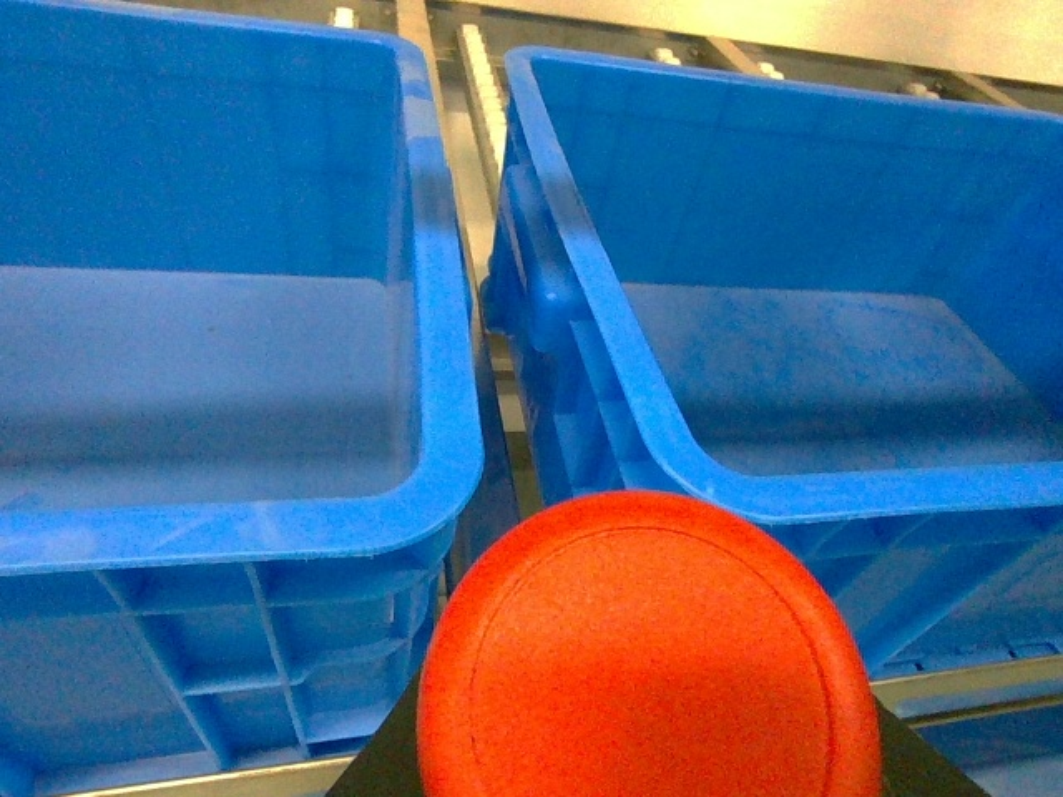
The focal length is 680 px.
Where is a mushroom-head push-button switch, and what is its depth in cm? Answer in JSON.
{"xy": [646, 656], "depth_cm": 6.6}
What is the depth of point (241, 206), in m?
0.40
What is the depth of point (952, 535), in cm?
20.3
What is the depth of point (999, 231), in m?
0.53
